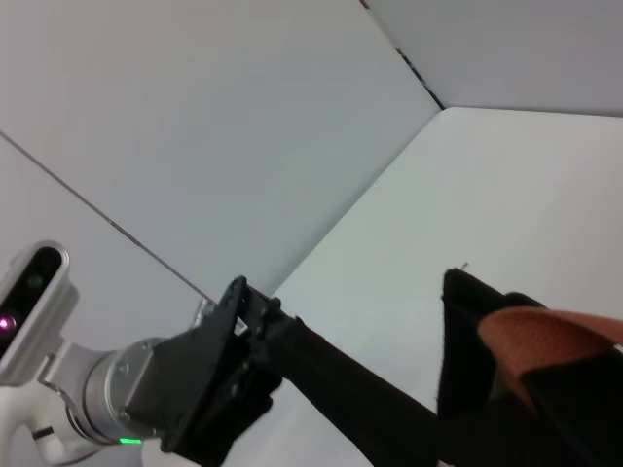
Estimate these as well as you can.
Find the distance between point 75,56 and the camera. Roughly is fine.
Maybe 25 inches.

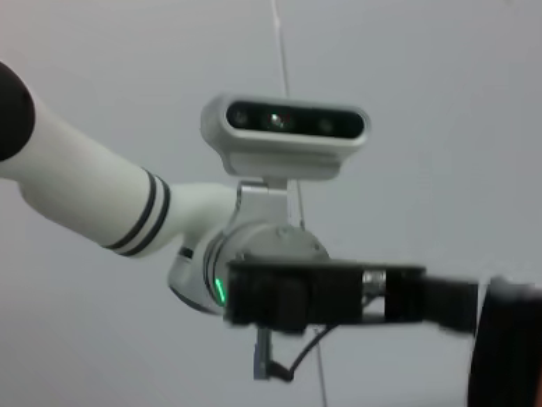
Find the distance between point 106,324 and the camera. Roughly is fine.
Maybe 33 inches.

